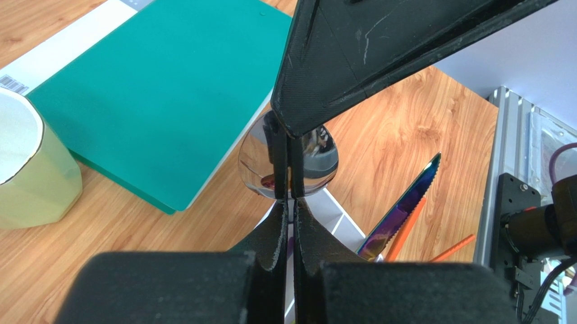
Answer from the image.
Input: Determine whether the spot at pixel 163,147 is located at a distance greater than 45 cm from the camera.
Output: no
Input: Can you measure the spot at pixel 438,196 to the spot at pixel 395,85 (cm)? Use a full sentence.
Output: The segment joining the spot at pixel 438,196 and the spot at pixel 395,85 has a length of 19.5 cm.
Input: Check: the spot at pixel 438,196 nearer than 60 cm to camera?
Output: yes
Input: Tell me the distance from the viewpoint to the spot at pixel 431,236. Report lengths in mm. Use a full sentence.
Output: The spot at pixel 431,236 sits 379 mm from the camera.
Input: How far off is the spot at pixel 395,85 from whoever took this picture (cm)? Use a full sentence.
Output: The camera sees the spot at pixel 395,85 at a depth of 48.3 cm.
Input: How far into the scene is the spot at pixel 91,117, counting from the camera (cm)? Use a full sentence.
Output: The distance between the lens and the spot at pixel 91,117 is 30.2 cm.
